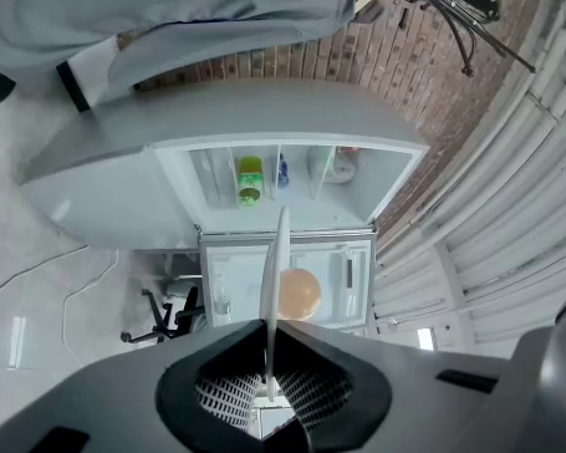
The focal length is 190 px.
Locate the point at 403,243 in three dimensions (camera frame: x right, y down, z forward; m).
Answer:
(1.348, 0.183, 1.922)

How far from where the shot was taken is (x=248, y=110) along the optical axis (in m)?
0.499

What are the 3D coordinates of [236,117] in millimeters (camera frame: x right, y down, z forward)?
(-124, -302, 469)

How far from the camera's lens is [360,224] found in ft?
2.832

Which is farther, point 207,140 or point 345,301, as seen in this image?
point 345,301

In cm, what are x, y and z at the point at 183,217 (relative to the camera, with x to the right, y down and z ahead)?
(-36.2, -3.5, 63.1)

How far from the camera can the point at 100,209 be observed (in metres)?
0.475

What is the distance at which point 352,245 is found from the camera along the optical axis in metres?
0.818

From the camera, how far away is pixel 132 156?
352 mm

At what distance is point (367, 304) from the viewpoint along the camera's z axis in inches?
33.21

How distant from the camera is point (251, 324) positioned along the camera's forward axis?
0.098 m

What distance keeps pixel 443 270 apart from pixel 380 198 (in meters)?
1.521

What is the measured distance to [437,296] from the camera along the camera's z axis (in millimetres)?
1734

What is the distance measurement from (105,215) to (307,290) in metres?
0.751

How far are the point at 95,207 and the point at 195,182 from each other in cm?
37.1

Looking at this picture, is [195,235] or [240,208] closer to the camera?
[195,235]

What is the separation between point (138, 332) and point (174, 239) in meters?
0.983

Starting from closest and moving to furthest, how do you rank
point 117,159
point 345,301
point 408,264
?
point 117,159, point 345,301, point 408,264

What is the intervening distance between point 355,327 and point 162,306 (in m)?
1.545

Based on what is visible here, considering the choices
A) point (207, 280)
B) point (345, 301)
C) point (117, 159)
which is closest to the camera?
point (117, 159)

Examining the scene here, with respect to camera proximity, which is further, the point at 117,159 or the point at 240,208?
the point at 240,208

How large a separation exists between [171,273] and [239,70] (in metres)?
1.723

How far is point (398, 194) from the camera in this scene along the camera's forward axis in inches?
62.59
